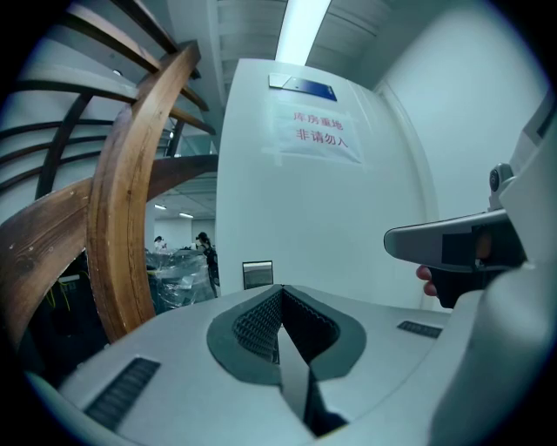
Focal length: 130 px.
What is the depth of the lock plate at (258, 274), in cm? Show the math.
True size ≈ 6.7 cm
Opposite edges: (243, 275), (273, 274)
Apparent size = √((273 - 243)² + (275 - 274)²) = 30 px
Distance from the camera = focal length · true size / apparent size = 130 · 6.7 / 30 = 29.0 cm
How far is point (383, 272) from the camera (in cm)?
36.0
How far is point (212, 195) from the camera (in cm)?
318.2
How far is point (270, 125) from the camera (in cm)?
32.9
